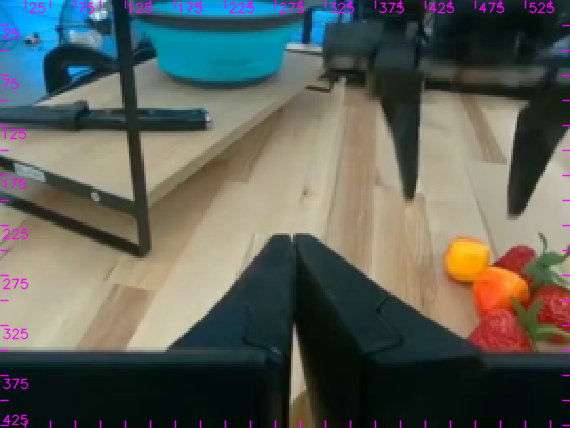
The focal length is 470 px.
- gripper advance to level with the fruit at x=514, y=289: 14.0 cm
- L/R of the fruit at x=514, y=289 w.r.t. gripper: right
